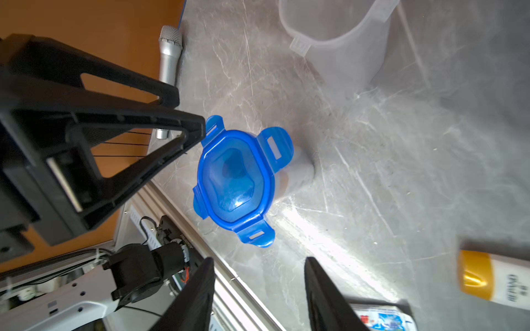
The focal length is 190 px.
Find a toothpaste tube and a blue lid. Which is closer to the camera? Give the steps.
Toothpaste tube: pixel (379, 317), depth ≈ 22.4 cm
Blue lid: pixel (241, 160), depth ≈ 16.2 cm
Comparison: 16.2 < 22.4
Answer: blue lid
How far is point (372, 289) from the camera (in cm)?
23.7
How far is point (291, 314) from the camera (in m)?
0.295
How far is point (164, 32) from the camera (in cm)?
39.3
